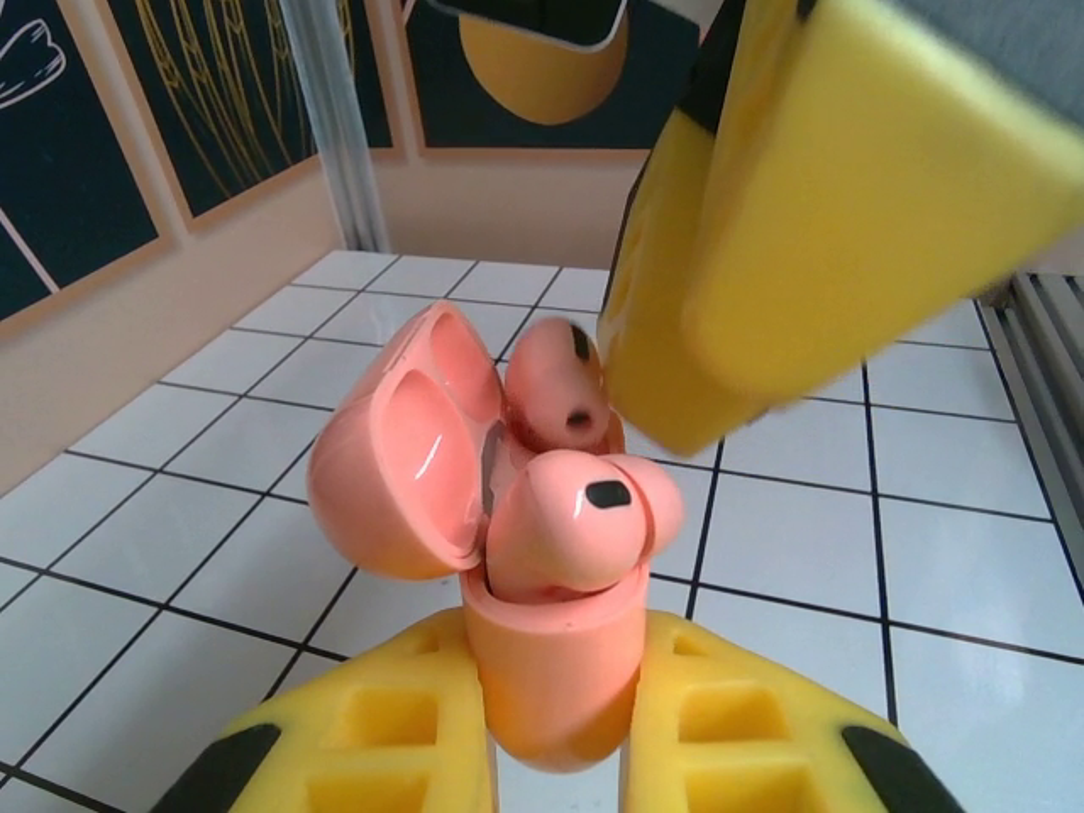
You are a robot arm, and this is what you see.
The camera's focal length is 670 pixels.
Estimate the camera-relative 3D coordinates of the seated earbud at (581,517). Units: cm. Axes: x right, y down, z forward. Answer: [0.4, 1.0, 6.5]
